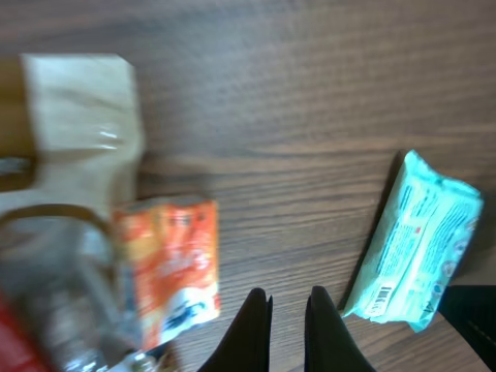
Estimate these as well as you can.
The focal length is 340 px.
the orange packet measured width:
47 millimeters.
